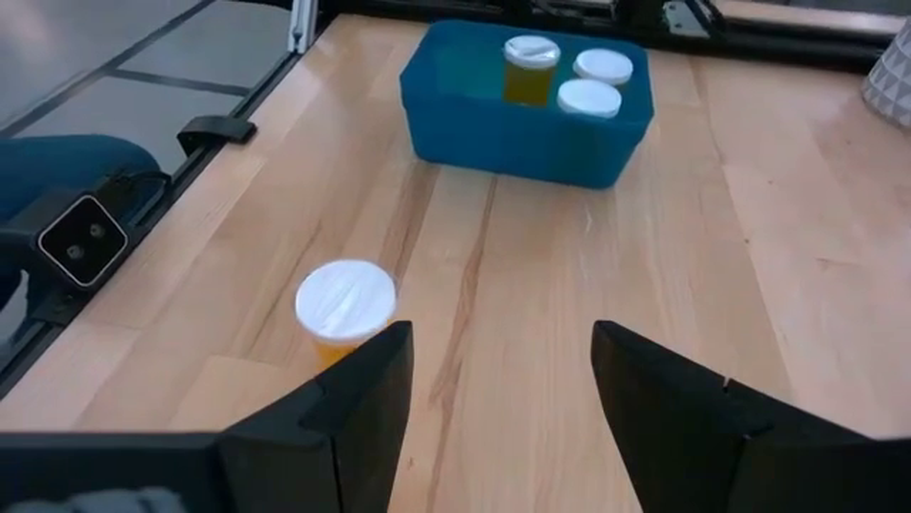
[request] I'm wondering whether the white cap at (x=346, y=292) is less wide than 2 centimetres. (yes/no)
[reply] No
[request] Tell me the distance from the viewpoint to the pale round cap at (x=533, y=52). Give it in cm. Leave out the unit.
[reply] 37.0
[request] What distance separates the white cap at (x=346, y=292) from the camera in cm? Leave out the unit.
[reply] 21.1
